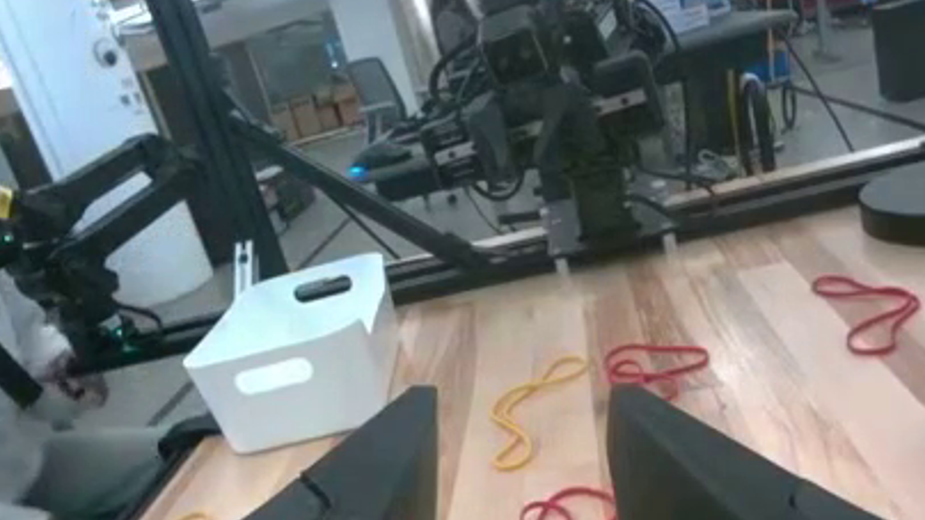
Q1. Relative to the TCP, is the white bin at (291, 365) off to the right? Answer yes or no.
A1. no

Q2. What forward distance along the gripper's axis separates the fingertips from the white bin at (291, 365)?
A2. 379 millimetres

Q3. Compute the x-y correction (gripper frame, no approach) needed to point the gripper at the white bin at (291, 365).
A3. left 126 millimetres and down 180 millimetres

